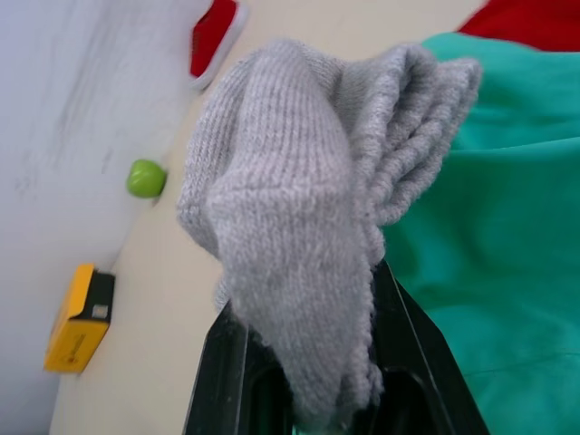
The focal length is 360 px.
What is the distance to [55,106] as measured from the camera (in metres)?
0.606

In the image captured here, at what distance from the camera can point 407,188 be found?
0.080 meters

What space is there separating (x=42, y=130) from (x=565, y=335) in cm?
75.2

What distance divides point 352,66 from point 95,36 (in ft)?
2.128

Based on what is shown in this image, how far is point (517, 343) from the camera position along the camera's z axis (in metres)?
0.112

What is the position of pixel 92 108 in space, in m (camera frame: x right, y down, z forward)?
(-0.351, -0.190, 0.625)

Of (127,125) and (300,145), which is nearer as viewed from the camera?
(300,145)

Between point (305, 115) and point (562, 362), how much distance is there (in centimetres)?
10.8

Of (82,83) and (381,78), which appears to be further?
(82,83)

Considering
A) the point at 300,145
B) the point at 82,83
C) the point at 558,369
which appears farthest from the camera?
the point at 82,83

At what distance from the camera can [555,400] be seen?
0.103m

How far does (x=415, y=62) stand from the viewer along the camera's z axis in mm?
73

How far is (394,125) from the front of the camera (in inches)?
3.04

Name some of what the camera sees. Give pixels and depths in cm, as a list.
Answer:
- folded grey socks (300,235): 5.4 cm

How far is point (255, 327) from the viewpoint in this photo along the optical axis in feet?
0.192

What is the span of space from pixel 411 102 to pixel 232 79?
3.9 cm

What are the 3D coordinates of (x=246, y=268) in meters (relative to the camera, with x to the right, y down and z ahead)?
(-0.007, 0.008, 0.054)

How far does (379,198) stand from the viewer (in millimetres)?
71
